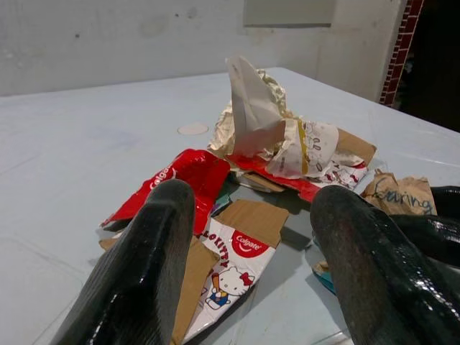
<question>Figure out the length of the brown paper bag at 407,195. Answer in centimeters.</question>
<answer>Estimated 5.0cm.</answer>
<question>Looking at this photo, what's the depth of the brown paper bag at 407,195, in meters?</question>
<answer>0.207m from the camera.</answer>
